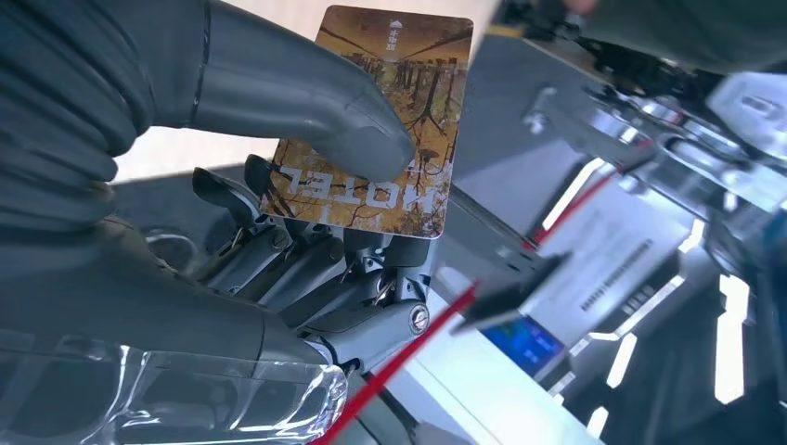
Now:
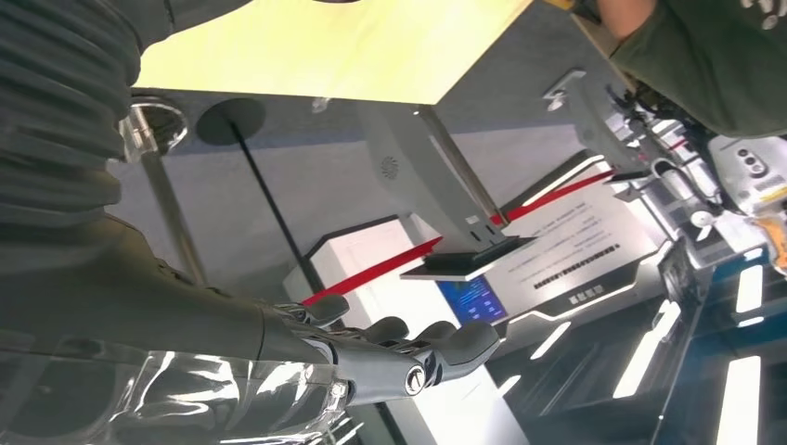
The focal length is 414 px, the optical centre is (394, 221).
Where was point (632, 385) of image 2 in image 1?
[735, 384]
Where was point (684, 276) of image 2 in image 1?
[734, 249]
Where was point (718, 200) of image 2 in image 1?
[744, 155]
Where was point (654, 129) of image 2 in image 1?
[647, 109]
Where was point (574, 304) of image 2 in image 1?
[630, 313]
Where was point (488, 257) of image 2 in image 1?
[532, 285]
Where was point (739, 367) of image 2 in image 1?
out of view
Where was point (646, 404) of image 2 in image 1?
[758, 398]
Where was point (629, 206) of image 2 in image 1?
[645, 199]
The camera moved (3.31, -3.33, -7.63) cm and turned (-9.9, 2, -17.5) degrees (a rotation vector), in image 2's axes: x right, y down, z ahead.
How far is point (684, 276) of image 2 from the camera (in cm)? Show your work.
Match in image 1: (734, 249)
Lens distortion: small
Without the rotation = (734, 249) rotated by (9.9, -2, 17.5) degrees = (693, 273)
Shift in x = 693 - 684 = 9 px, too small to triangulate
Depth by eye: about 480.9 cm
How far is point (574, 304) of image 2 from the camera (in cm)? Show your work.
Match in image 1: (630, 313)
Lens distortion: small
Without the rotation = (630, 313) rotated by (9.9, -2, 17.5) degrees = (578, 301)
Shift in x = 578 - 574 = 4 px, too small to triangulate
Depth by eye: about 547.8 cm
